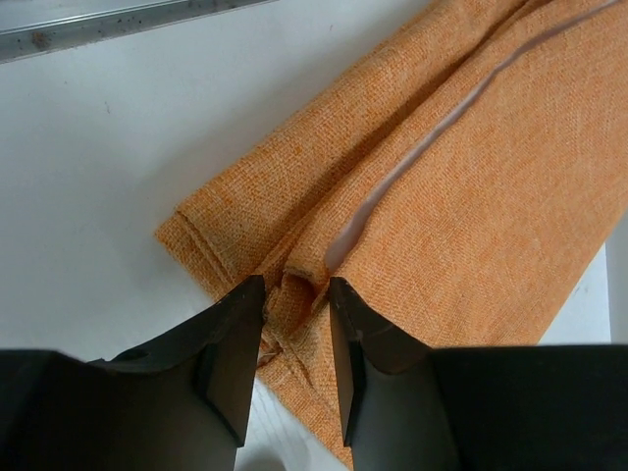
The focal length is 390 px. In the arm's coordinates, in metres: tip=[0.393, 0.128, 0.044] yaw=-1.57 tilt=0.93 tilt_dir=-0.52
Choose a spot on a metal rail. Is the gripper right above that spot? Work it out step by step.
Metal rail: at (98, 25)
Going straight down, the gripper lands at: (301, 282)
Offset right in the picture ≈ -0.061 m
Offset up in the picture ≈ 0.094 m
Picture right, in the arm's axes = (cos(yaw), sin(yaw)) = (cos(-1.57), sin(-1.57)) = (0.001, -1.000)
Picture up, in the arm's axes = (-sin(yaw), cos(yaw)) = (1.000, 0.001)
Move = offset right * picture right + offset up * picture up = -0.061 * (0.001, -1.000) + 0.094 * (1.000, 0.001) = (0.094, 0.061) m
Target = tip + move = (0.393, 0.128) + (0.094, 0.061) = (0.487, 0.189) m
Length of the move = sqrt(0.094^2 + 0.061^2) = 0.112 m
Lined up (within 0.02 m)? 0.112 >= 0.02, so no
